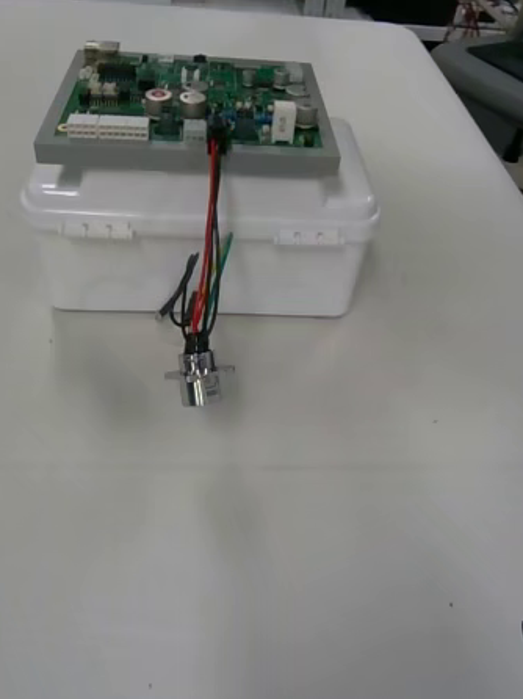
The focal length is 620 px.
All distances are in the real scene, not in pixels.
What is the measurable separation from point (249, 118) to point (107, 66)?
0.414ft

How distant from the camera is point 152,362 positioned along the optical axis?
0.449 m

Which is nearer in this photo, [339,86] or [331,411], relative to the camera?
[331,411]

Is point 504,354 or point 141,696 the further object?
point 504,354

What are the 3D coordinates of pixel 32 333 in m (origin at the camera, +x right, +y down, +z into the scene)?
(-0.169, -0.013, 0.458)

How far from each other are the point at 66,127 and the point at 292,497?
0.903 feet

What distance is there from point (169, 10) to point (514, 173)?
1.175 metres

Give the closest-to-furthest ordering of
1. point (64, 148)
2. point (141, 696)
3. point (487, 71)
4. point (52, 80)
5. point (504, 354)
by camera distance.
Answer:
1. point (141, 696)
2. point (64, 148)
3. point (504, 354)
4. point (52, 80)
5. point (487, 71)

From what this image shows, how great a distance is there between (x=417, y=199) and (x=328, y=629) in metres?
0.449

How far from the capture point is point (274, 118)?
384mm

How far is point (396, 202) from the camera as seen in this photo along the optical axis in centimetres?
62.8

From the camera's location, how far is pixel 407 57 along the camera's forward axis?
0.938m

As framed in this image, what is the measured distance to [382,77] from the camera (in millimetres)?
864

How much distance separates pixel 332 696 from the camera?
31.0cm

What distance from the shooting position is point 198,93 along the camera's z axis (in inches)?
15.77

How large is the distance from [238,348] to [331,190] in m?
0.135

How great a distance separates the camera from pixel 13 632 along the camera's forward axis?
1.049 feet

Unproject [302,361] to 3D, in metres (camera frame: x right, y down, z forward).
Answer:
(0.031, 0.008, 0.462)

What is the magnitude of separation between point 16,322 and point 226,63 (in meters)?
0.260

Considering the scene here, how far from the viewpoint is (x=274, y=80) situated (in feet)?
1.470

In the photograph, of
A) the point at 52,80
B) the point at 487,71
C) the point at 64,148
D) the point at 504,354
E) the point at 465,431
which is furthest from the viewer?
the point at 487,71

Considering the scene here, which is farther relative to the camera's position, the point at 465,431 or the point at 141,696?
the point at 465,431

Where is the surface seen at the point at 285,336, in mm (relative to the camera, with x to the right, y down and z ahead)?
(19, -11, 478)
